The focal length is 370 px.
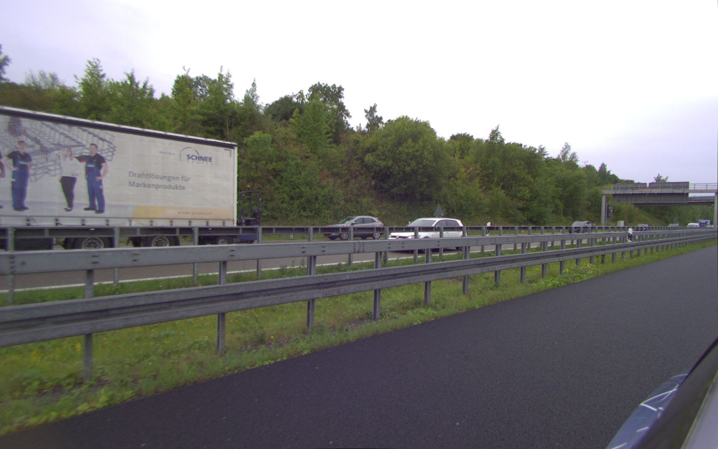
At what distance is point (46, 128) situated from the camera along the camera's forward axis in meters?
10.2

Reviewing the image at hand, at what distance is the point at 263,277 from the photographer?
8.11 meters

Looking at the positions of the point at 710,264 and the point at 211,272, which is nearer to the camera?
the point at 211,272

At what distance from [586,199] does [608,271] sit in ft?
217

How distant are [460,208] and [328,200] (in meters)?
19.2

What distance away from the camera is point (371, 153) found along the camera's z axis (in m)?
43.7

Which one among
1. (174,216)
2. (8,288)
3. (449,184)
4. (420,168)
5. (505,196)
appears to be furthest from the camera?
(505,196)

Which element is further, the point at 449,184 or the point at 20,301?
the point at 449,184

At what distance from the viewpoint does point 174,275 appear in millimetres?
8261

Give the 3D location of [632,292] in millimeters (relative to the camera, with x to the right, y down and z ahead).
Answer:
(6001, 1493, 8017)

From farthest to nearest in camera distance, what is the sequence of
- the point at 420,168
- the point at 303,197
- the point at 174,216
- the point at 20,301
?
1. the point at 420,168
2. the point at 303,197
3. the point at 174,216
4. the point at 20,301

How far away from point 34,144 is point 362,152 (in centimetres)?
3883

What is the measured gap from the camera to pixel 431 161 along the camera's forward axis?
38.7 metres

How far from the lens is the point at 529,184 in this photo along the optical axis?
185 feet

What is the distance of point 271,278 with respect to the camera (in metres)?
8.16

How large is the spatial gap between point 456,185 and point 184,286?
134ft

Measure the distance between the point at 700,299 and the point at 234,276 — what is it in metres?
9.26

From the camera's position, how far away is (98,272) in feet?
12.2

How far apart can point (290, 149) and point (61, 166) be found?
22.5 m

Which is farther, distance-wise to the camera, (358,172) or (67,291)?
(358,172)

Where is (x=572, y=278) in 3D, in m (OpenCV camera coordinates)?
(6.12, 1.56, 10.39)

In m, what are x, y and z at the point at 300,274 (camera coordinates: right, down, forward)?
(-1.25, 1.20, 8.53)

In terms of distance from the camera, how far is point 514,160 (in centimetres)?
5963
